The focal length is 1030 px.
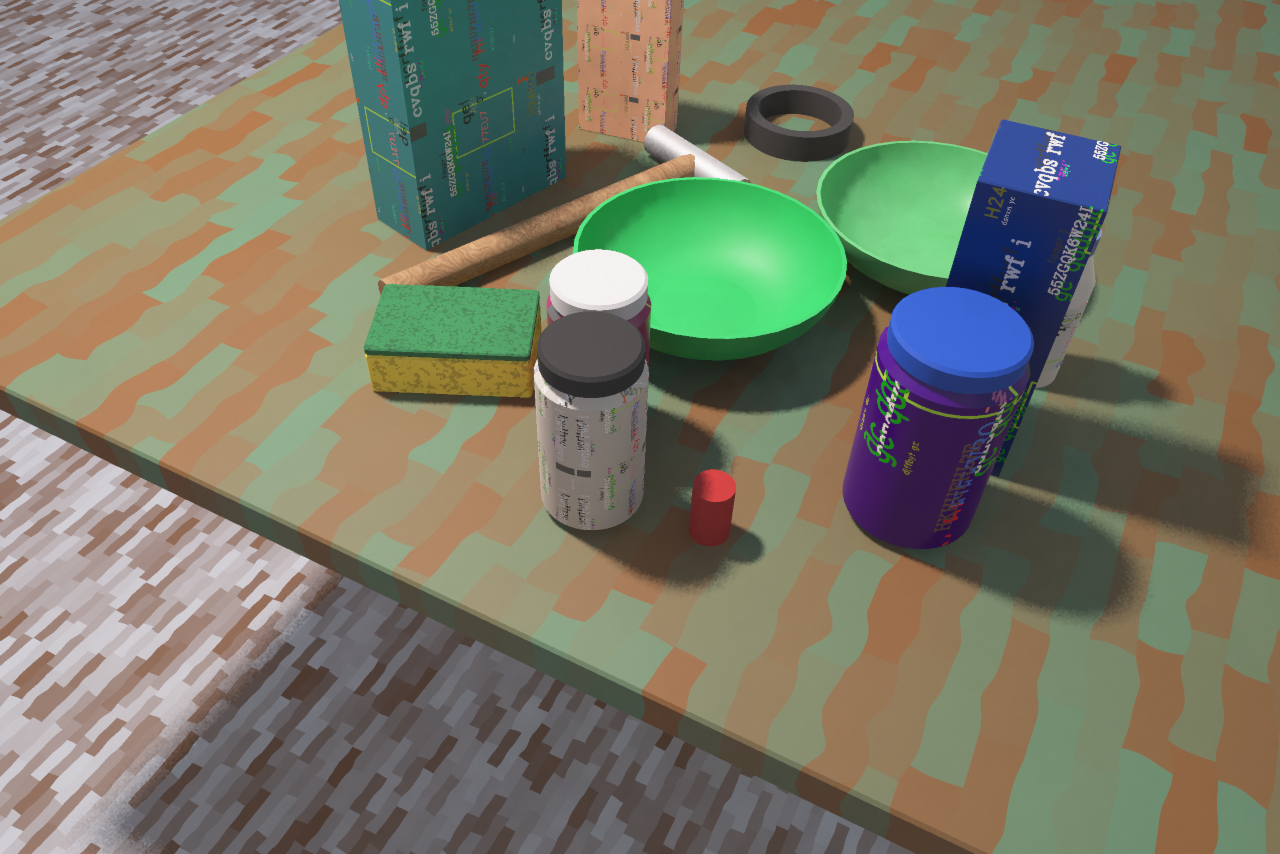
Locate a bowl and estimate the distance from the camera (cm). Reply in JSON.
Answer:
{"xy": [722, 263], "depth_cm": 79.5}

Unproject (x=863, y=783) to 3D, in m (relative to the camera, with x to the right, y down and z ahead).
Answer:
(0.110, 0.175, 0.505)

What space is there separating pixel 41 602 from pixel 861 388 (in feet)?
3.843

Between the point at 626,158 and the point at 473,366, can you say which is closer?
the point at 473,366

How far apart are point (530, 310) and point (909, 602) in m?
0.310

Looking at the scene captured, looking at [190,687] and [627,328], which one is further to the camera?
[190,687]

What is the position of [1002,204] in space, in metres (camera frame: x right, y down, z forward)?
(0.188, -0.115, 0.532)

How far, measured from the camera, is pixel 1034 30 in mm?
1125

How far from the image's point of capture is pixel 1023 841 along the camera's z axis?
0.487m

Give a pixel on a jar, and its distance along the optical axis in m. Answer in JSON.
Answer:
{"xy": [935, 415], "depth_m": 0.528}

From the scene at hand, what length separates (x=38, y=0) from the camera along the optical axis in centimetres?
265.0

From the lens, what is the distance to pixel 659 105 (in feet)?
2.956

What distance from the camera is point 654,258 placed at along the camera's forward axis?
2.588 feet

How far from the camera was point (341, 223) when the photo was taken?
0.829 metres

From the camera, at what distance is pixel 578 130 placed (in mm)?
944

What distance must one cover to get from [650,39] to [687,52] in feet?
0.702

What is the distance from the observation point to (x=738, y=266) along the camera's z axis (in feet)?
2.596

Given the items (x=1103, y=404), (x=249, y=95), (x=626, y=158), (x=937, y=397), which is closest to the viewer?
(x=937, y=397)

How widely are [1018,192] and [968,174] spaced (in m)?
0.343
